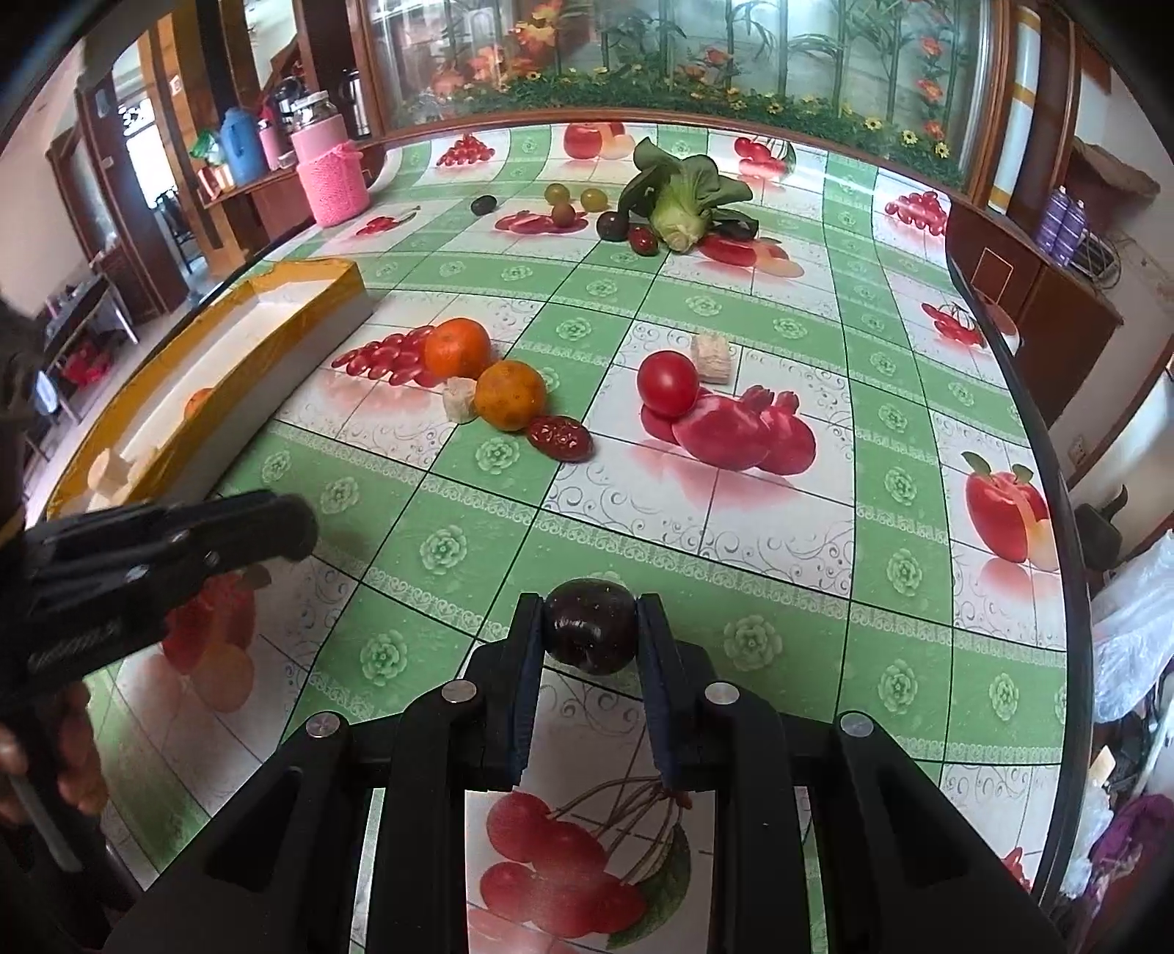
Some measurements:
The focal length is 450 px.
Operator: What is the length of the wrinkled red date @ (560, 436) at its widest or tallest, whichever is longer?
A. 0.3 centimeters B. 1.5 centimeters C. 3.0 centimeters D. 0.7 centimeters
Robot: C. 3.0 centimeters
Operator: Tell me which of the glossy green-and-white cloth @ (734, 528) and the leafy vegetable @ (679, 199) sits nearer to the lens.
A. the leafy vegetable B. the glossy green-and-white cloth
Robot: B. the glossy green-and-white cloth
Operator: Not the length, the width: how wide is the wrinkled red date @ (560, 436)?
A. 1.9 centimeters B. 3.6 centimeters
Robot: A. 1.9 centimeters
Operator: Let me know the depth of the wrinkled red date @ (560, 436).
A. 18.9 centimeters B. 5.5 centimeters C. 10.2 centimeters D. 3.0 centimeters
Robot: A. 18.9 centimeters
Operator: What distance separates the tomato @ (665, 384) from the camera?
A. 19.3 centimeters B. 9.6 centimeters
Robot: A. 19.3 centimeters
